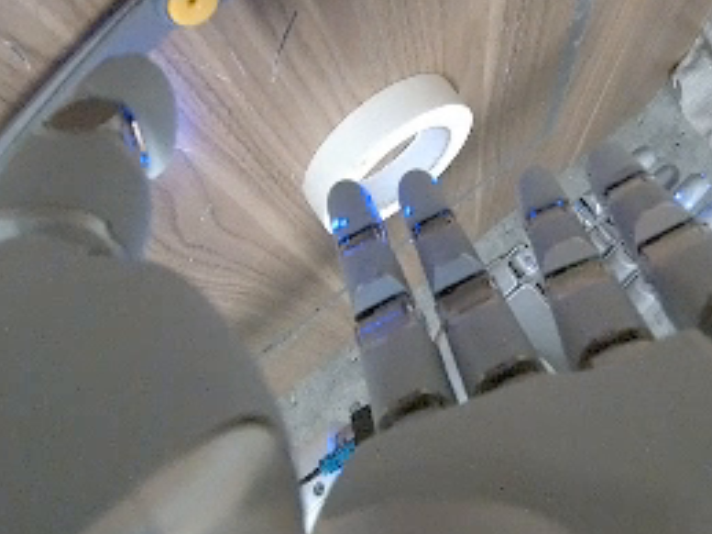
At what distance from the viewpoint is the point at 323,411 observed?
0.839 metres

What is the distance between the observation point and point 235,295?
448 millimetres

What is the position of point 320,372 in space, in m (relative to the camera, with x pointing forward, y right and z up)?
(0.825, -0.040, -0.125)

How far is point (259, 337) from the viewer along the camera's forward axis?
1.820 feet

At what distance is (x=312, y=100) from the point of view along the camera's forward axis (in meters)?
0.302

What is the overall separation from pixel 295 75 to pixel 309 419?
62.6cm

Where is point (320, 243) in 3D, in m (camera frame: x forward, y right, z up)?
(0.466, -0.023, 0.017)

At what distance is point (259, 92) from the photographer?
0.272 meters

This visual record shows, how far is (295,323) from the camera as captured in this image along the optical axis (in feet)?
1.929

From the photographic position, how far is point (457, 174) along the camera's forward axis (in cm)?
53.4

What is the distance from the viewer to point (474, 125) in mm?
464

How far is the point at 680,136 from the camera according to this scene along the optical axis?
79.0 centimetres

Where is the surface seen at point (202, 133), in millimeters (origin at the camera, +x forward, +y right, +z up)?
(271, -64, 53)

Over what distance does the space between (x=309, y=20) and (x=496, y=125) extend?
277mm
